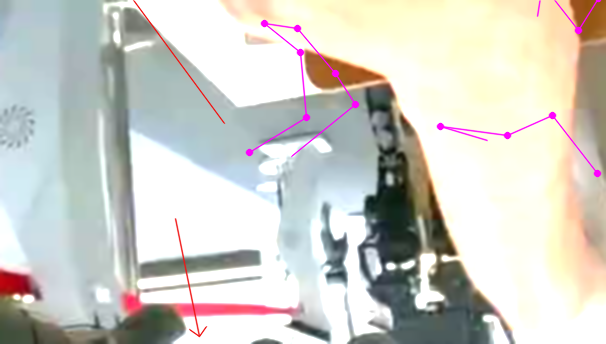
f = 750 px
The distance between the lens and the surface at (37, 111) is 4.9 feet.
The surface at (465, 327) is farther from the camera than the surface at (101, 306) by 2.2 feet.
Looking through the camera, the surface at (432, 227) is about 7.8 feet away.
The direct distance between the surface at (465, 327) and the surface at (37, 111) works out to 4.3 feet.
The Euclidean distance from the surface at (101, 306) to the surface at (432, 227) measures 4.0 feet.
